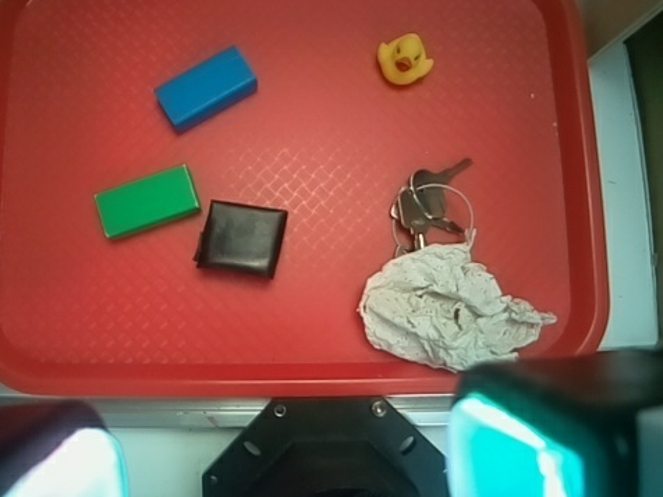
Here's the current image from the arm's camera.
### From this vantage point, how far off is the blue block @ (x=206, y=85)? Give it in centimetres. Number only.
28.8

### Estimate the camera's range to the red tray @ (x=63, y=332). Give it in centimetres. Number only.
26.9

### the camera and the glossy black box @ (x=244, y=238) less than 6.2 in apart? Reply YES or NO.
NO

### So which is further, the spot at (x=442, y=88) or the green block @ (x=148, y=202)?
spot at (x=442, y=88)

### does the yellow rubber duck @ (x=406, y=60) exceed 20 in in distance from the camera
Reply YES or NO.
NO

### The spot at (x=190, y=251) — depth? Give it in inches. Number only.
11.2

